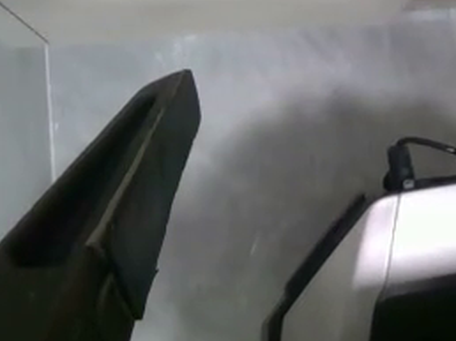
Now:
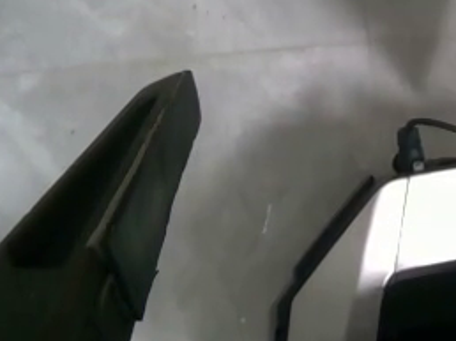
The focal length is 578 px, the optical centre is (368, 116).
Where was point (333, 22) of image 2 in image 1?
hidden
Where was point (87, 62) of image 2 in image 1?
[211, 215]
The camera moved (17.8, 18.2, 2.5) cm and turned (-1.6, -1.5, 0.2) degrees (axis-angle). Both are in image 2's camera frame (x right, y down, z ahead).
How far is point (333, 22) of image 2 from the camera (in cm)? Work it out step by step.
Match in image 1: hidden, so can't triangulate
Depth: about 81.8 cm
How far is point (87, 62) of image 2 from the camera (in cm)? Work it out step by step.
Match in image 1: (211, 215)
Lens distortion: small
Corrected for the turn = (211, 215) rotated by (1.6, 1.5, -0.2) degrees = (228, 198)
Disparity in x = 228 - 87 = 141 px
Pixels from centre = 228 - 368 = -140 px
Depth = (focal length * move right - pixels from centre * move ahead) / disparity = (578 * 17.8 - (-140) * 2.5) / 141 = (10288.4 - (-350)) / 141 = 10638.4 / 141 = 75.4 cm
